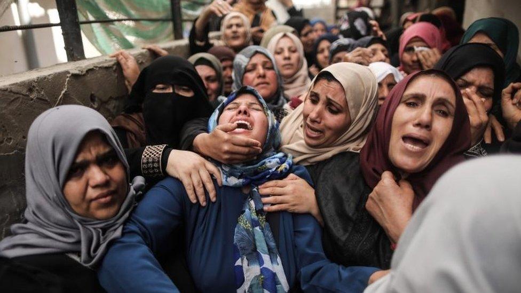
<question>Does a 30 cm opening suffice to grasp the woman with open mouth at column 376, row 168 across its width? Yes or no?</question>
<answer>No.</answer>
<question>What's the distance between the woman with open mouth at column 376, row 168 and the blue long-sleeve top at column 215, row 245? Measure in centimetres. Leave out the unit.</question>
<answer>47</answer>
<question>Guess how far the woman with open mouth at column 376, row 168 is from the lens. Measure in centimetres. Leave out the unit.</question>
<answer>132</answer>
